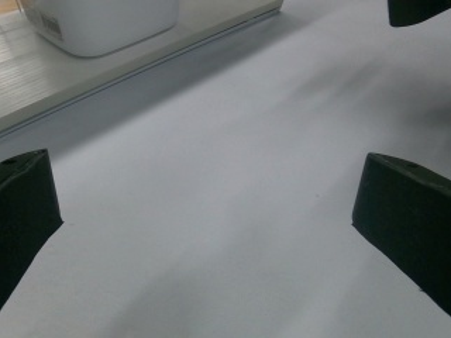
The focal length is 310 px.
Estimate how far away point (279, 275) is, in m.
0.149
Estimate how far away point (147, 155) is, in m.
0.201
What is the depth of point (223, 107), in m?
0.237
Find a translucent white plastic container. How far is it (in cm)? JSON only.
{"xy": [92, 27], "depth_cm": 22.4}
